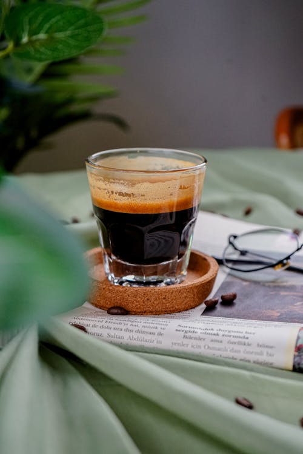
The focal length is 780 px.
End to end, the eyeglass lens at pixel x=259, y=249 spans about 5.3 centimeters.
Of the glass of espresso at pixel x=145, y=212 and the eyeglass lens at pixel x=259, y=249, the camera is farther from the eyeglass lens.
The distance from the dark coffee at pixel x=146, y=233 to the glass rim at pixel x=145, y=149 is 7.0 centimeters.
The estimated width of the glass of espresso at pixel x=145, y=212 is 8.1 centimeters.
